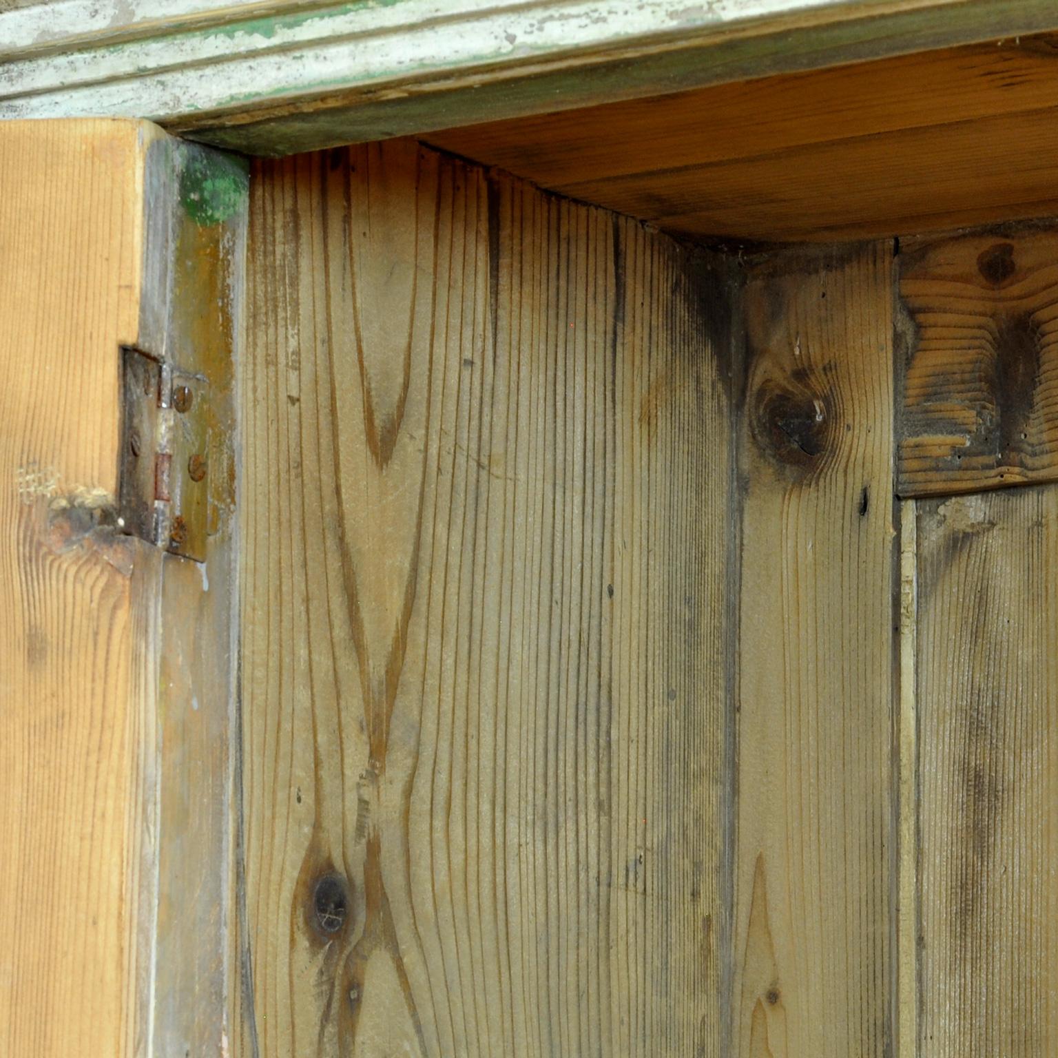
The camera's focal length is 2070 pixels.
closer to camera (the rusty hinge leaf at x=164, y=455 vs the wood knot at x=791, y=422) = The rusty hinge leaf
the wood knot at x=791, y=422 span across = 3.2 cm
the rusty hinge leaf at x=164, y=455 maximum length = 6.1 cm
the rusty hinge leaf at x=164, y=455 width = 2.6 cm
